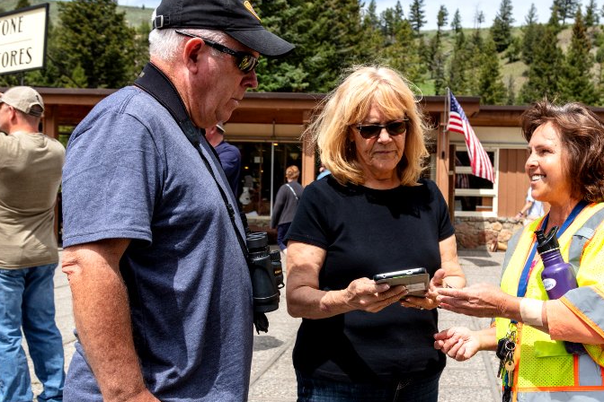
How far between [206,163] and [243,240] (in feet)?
0.76

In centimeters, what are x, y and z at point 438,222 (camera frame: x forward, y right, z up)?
(237, 51, -8)

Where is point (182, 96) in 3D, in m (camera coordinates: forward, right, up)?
(1.74, -0.32, 0.28)

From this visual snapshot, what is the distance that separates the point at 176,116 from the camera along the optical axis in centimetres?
167

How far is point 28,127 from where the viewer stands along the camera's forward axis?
13.3ft

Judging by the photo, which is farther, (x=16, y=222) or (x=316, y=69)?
(x=316, y=69)

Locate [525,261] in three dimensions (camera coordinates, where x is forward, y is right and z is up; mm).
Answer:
(2063, 734, -199)

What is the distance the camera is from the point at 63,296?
9.01m

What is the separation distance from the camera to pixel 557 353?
5.94 feet

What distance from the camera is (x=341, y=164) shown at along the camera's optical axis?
2290mm

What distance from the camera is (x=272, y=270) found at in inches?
72.1

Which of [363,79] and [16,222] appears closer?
[363,79]

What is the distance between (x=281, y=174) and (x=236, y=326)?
15466 millimetres

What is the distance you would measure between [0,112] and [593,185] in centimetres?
354

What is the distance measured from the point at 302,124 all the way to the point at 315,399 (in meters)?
13.9

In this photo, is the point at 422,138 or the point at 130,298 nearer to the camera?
the point at 130,298

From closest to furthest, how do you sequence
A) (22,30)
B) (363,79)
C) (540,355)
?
(540,355) → (363,79) → (22,30)

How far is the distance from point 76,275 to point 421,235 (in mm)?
1236

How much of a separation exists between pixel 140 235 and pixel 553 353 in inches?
47.6

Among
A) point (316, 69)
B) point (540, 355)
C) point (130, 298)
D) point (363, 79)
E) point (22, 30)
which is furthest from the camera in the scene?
point (316, 69)

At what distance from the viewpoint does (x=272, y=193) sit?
17.3 meters

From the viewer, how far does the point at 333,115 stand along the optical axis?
2.34 m

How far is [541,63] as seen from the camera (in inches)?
2730
